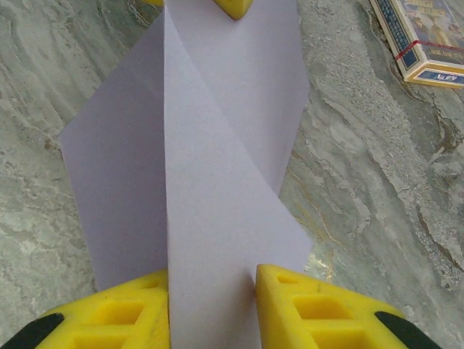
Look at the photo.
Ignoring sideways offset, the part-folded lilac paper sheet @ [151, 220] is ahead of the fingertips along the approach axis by 2.6cm.
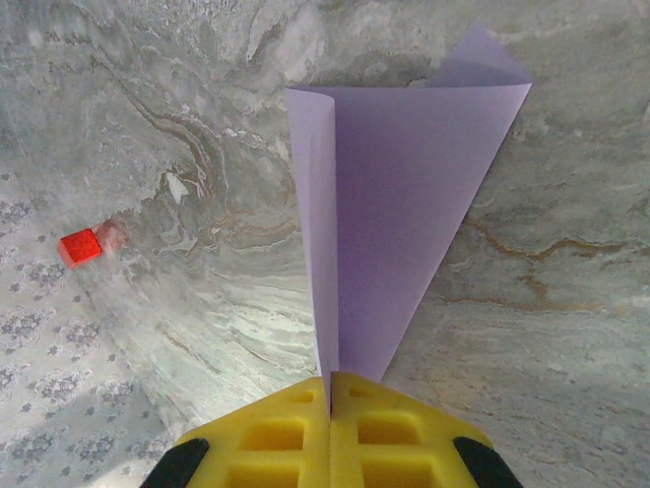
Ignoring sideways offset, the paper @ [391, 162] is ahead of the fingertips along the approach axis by 3.9cm.
